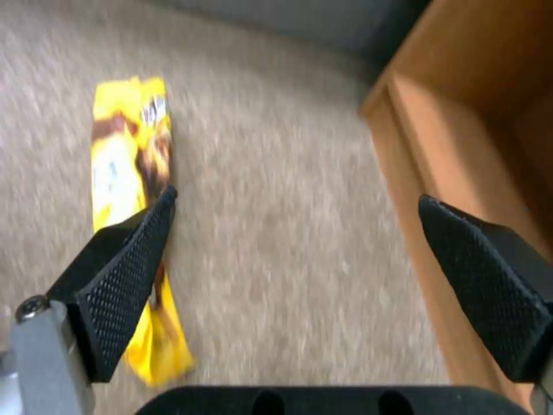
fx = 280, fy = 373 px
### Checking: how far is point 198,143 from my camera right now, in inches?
Roughly 11 in.

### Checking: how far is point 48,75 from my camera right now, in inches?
Roughly 10 in.

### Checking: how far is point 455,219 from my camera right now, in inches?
Roughly 4 in.

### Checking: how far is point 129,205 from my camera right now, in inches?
Roughly 8 in.

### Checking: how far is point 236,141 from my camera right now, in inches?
Roughly 12 in.

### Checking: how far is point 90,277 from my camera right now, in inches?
Roughly 3 in.

